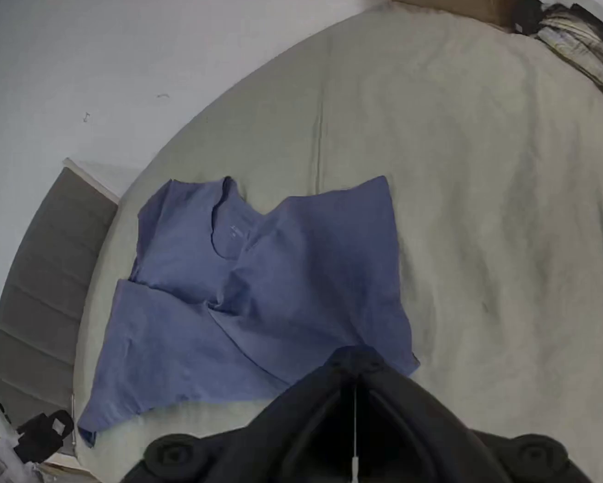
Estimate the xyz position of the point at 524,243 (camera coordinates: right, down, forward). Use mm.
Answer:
(155, 2, 137)

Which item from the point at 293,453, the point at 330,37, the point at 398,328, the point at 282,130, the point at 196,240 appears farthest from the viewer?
the point at 330,37

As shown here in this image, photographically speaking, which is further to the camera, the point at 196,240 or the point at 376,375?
the point at 196,240

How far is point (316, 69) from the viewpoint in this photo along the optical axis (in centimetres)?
49.5

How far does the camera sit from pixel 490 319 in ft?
0.433

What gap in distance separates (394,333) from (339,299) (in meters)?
0.049

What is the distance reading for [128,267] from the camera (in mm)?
541

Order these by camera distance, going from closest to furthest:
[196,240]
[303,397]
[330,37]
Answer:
1. [303,397]
2. [196,240]
3. [330,37]

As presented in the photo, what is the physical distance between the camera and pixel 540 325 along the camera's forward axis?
109 mm

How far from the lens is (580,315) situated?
0.093 m

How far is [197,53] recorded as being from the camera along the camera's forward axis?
768 mm

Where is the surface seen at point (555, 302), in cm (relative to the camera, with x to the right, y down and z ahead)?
(15.9, 4.1, 10.8)

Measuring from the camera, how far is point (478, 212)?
0.554 feet

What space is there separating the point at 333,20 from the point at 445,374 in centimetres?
106.2

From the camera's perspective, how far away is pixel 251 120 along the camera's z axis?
0.514 metres

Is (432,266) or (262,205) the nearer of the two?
(432,266)

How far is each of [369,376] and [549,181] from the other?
20.9cm

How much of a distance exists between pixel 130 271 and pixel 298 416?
0.598 meters

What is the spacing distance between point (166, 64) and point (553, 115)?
3.717 ft

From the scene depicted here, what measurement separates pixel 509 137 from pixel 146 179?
1.064 m

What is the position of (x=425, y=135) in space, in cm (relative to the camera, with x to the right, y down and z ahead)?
(12.6, -11.3, 23.6)

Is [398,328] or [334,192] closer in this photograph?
[398,328]

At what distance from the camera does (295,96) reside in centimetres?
46.1
